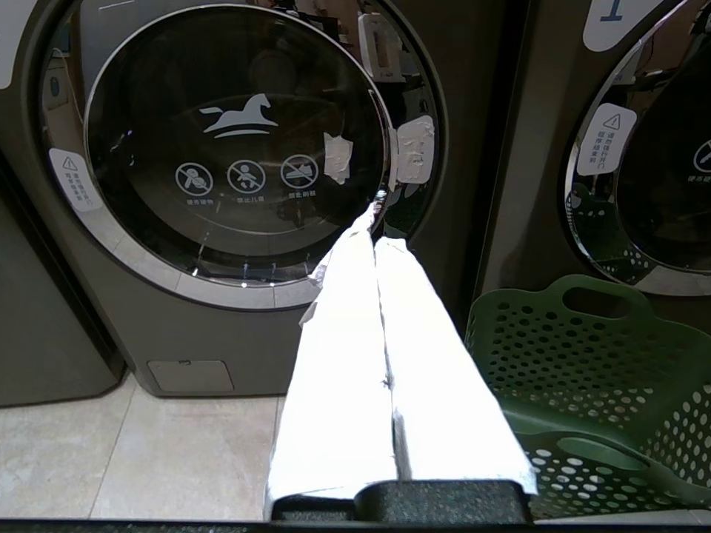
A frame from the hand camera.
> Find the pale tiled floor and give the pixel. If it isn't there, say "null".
(75,443)
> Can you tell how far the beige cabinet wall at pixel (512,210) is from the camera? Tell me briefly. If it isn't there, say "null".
null
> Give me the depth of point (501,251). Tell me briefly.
It's 82.3cm away.
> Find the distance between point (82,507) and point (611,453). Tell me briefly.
About 92.3cm, straight-line.
